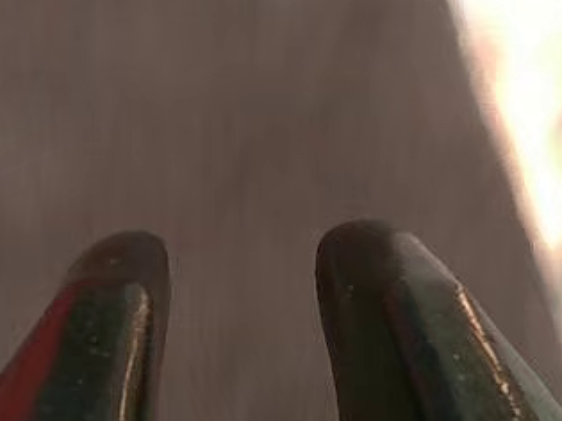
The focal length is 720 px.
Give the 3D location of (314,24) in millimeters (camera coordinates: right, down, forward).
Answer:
(10, -59, 230)

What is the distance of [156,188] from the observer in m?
0.19

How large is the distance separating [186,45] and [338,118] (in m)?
0.05

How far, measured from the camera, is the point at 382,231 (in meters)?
0.09

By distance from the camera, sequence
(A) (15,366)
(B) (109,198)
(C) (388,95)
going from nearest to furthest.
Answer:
(A) (15,366) → (B) (109,198) → (C) (388,95)

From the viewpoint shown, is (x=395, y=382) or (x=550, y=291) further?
(x=550, y=291)

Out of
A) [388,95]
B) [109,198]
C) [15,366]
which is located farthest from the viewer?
[388,95]

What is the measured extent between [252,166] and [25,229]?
2.49 inches

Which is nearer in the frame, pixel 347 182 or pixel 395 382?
pixel 395 382

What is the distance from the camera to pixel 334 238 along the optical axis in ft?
0.32

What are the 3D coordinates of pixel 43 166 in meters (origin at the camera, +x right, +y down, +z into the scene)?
(-0.066, -0.012, 0.195)

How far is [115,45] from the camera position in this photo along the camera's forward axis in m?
0.21

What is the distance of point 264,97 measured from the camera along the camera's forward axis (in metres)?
0.21

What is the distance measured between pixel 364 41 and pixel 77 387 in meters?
0.19

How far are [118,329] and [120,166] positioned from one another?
0.435 ft

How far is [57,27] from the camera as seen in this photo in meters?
0.22

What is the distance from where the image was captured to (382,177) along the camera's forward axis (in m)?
0.21

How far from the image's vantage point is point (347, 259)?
8.8 centimetres

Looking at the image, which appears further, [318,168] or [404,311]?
[318,168]

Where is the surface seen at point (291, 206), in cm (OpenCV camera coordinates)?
(0.2, -0.1, 19.4)

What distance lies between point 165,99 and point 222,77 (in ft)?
0.06

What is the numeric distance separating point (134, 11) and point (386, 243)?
16.0 centimetres

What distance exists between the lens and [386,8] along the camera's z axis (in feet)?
0.82
